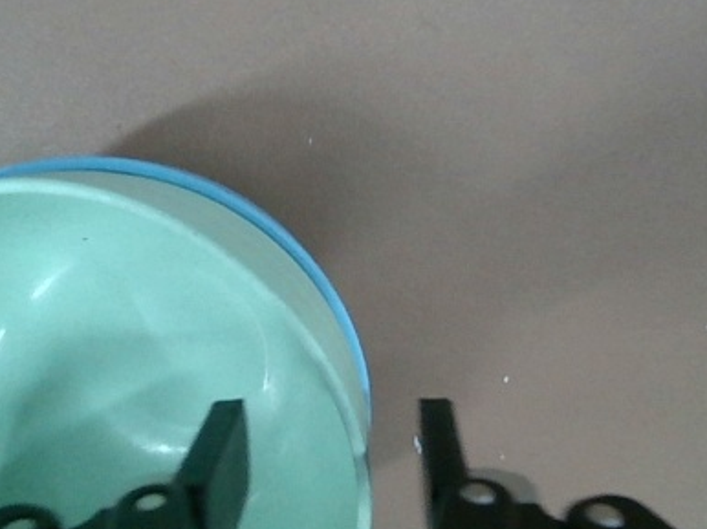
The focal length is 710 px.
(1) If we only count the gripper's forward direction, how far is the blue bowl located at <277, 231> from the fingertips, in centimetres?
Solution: Still 1.5 cm.
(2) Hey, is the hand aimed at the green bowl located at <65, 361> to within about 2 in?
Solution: no
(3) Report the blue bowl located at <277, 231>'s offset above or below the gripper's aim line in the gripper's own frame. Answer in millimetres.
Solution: Shift 45 mm up.
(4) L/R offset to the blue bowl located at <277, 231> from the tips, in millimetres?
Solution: Looks like 14 mm to the left.
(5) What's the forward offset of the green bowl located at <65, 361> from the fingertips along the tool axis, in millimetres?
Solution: 44 mm in the pointing direction.
